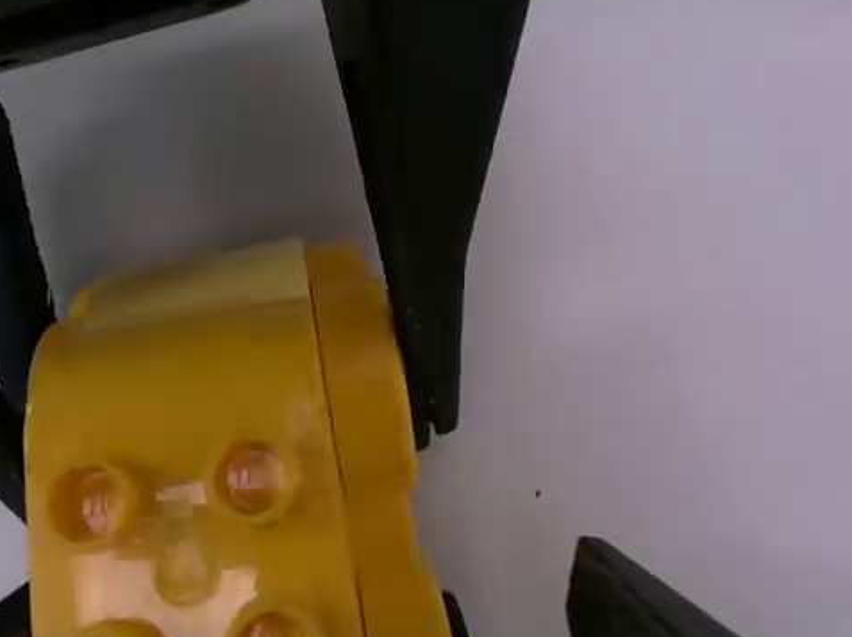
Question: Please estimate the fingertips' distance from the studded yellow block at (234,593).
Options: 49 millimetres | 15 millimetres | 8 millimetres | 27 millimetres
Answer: 27 millimetres

